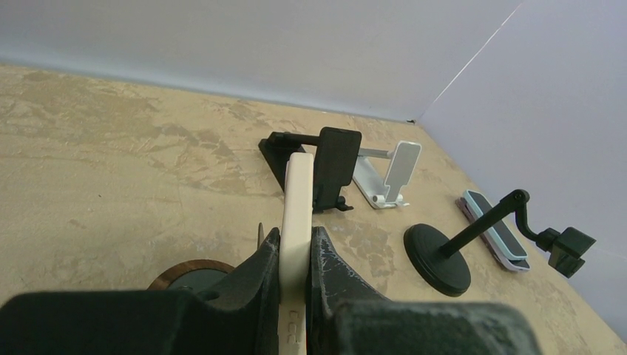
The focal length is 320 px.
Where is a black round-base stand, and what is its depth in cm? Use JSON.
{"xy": [443, 270], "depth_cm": 42.2}
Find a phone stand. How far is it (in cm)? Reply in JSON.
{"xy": [379, 188], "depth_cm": 49.3}
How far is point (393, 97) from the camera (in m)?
0.79
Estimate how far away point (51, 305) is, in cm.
3.3
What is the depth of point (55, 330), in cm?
3.1
